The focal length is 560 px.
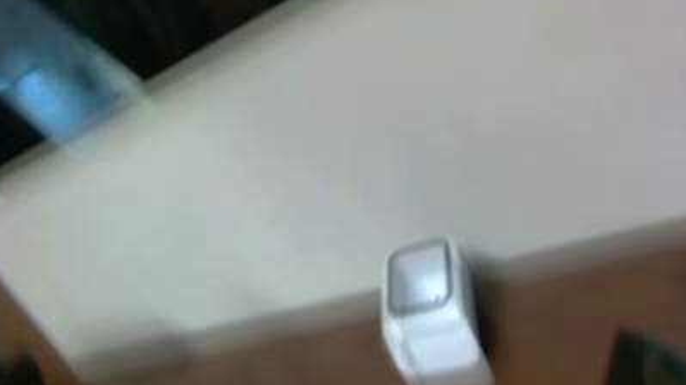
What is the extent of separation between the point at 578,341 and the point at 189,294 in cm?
56.0

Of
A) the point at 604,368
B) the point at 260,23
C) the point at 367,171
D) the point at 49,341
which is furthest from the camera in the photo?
the point at 49,341

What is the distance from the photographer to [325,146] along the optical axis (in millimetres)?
643

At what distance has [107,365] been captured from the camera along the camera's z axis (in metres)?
0.95

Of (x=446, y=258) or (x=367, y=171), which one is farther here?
(x=367, y=171)

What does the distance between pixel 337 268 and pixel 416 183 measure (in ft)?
0.57

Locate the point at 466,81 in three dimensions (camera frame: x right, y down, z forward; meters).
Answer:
(0.122, -0.111, 0.560)

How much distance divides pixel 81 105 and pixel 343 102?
0.39 meters

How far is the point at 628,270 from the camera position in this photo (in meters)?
0.55

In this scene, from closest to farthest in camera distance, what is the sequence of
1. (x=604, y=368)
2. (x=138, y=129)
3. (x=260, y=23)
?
(x=604, y=368) < (x=260, y=23) < (x=138, y=129)

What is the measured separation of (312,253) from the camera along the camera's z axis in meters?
0.73

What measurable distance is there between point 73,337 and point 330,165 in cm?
68.2

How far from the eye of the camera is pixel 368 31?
0.56 metres

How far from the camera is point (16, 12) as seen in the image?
70.7 centimetres

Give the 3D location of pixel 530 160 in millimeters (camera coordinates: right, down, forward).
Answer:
(191, -33, 583)

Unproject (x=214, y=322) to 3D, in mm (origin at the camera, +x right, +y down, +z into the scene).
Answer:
(-202, 202, 865)

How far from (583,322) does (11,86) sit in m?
0.79

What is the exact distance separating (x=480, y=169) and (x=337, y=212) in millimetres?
180

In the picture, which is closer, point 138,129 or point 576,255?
point 576,255

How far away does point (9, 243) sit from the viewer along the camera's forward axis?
93.6 cm

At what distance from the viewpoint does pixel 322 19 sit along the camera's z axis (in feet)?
1.87

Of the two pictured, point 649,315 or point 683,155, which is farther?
point 683,155

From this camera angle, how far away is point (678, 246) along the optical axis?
0.54 m
